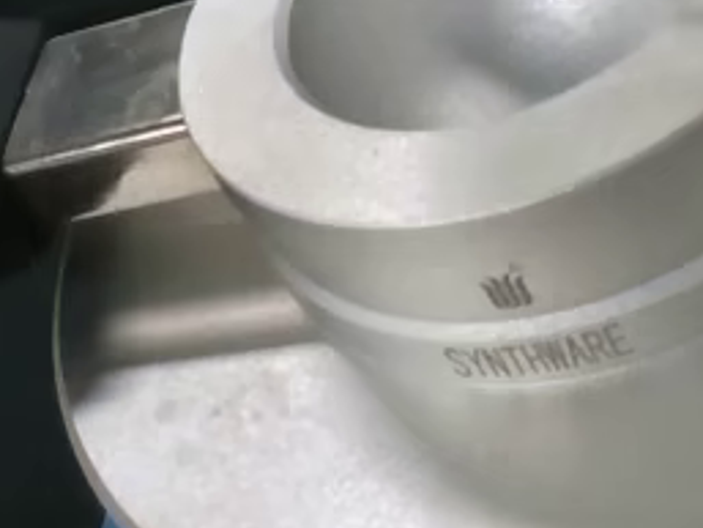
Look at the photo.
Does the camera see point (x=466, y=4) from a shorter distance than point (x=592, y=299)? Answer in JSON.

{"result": false}

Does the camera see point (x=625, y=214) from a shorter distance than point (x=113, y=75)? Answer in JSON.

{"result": true}

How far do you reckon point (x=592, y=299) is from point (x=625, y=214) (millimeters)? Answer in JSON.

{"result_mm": 11}

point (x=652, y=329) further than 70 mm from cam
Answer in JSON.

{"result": true}

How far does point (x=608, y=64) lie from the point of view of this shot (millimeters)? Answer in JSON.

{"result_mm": 186}

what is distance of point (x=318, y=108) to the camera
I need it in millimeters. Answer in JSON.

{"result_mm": 184}

